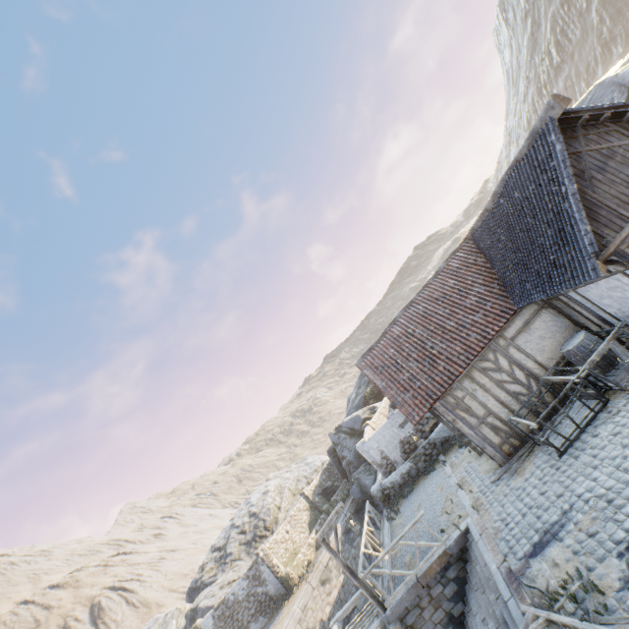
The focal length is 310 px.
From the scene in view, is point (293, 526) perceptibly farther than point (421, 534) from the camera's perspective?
Yes

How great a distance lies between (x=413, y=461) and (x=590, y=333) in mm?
10343

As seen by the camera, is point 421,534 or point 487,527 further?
point 421,534

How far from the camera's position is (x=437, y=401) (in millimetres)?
11000

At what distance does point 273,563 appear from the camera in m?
21.4

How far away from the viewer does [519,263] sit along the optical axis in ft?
32.9

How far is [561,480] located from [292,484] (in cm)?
3127

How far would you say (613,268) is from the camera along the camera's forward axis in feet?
24.4

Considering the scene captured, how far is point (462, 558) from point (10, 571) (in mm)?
93676

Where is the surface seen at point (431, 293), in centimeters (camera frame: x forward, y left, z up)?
(1397, -522, 94)

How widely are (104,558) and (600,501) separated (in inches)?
3262

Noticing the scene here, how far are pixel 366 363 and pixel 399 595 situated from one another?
7.99 meters

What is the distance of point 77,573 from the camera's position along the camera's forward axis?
178 ft

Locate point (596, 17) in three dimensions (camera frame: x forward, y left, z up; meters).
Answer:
(61.50, -55.06, 58.14)

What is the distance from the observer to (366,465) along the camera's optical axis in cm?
2488

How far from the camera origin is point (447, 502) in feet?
39.1

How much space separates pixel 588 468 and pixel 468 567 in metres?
4.94

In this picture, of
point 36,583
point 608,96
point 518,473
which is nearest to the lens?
point 518,473

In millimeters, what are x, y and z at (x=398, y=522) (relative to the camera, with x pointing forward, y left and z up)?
(14391, -3845, -9511)

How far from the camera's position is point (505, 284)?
448 inches

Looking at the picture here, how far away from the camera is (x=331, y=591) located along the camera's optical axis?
62.2 ft

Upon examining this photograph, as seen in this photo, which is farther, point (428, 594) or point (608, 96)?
point (608, 96)

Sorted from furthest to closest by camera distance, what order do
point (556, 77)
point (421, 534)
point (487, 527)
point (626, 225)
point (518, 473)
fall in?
point (556, 77) → point (421, 534) → point (518, 473) → point (487, 527) → point (626, 225)
